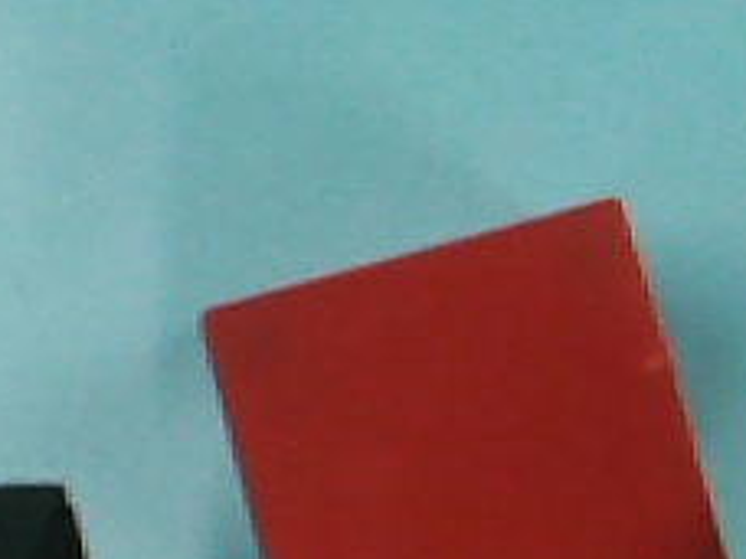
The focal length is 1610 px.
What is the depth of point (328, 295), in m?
0.132
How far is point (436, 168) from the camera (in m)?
0.171
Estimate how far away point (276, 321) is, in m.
0.131
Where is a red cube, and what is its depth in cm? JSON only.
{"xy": [462, 426], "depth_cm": 13.1}
